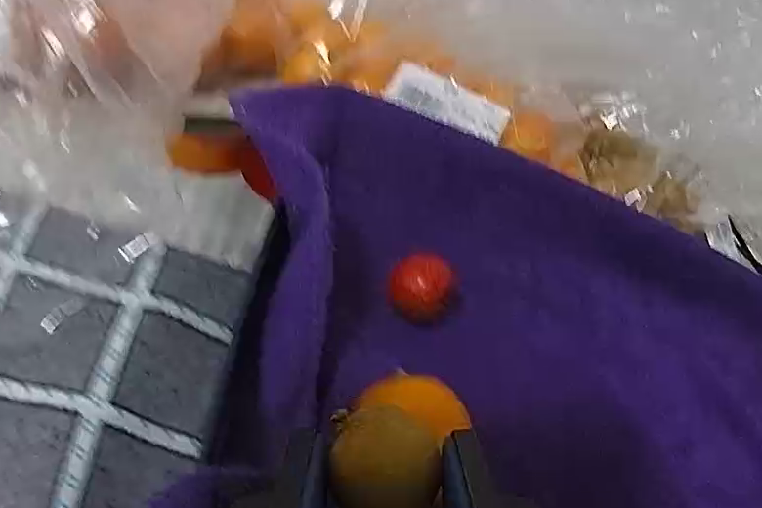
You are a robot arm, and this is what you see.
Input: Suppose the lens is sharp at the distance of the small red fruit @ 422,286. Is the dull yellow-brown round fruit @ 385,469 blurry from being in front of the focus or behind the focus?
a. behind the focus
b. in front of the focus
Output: b
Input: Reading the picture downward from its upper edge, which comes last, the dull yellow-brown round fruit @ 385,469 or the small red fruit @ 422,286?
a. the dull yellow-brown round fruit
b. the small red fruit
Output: a
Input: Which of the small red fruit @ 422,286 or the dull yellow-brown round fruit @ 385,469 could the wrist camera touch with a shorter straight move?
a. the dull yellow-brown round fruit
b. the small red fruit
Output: a
